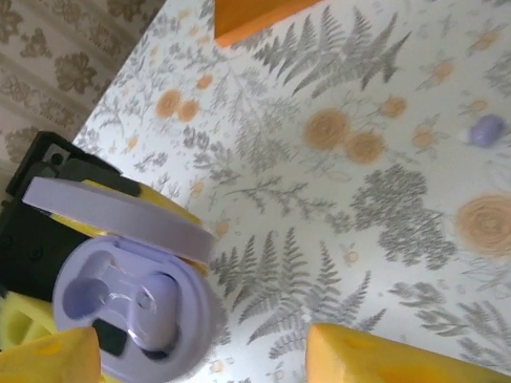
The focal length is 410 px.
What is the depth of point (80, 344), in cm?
8.1
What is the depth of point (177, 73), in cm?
52.0
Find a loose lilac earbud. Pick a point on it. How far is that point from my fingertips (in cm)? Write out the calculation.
Where the fingertips would meet: pixel (203, 345), depth ≈ 9.3 cm
Loose lilac earbud: pixel (486, 128), depth ≈ 27.8 cm
Ahead = object depth − fingertip depth = 27.8 − 9.3 = 18.5 cm
Right of the fingertips ≈ 19.6 cm
Down from the fingertips ≈ -7.7 cm
Total distance = √(ahead² + right² + down²) = √(18.5² + 19.6² + (-7.7)²) = 28.0 cm
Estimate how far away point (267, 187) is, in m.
0.377
